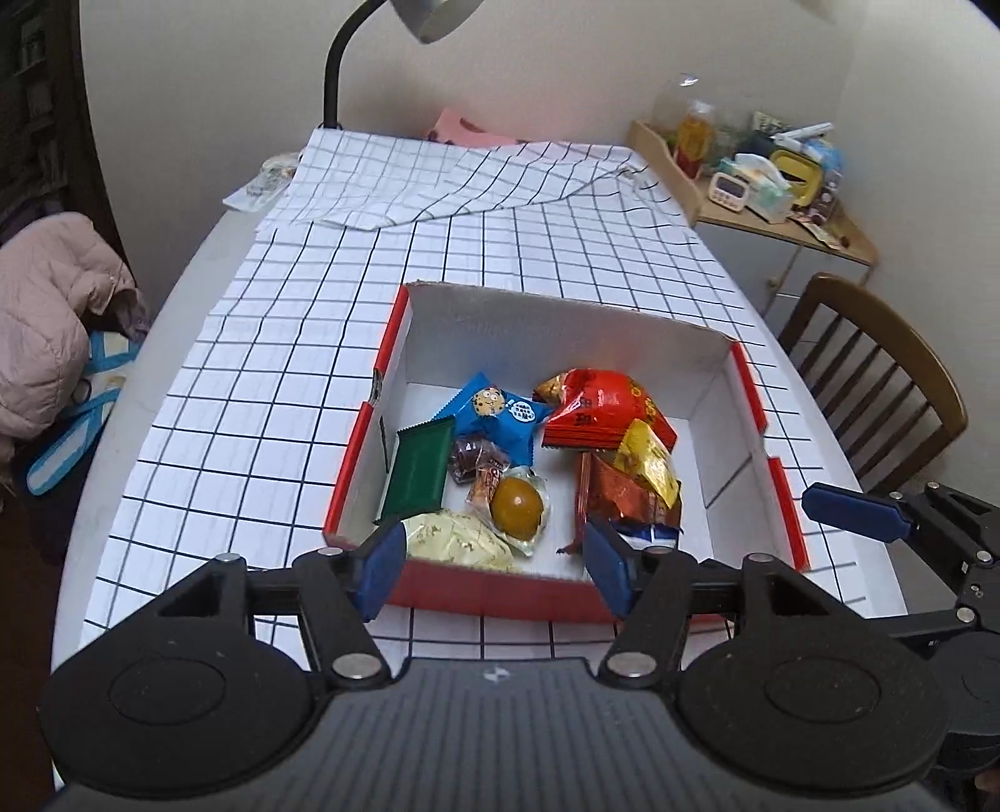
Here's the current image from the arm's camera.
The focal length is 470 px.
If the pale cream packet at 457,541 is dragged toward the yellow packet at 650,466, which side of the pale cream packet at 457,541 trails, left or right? left
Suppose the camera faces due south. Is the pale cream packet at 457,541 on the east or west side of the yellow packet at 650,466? east
